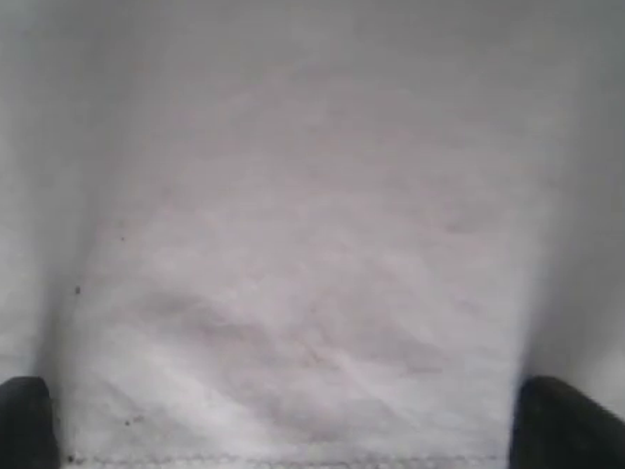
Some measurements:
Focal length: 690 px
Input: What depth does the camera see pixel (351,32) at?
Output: 105 mm.
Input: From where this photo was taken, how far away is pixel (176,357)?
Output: 113 mm.
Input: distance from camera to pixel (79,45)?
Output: 109 mm.
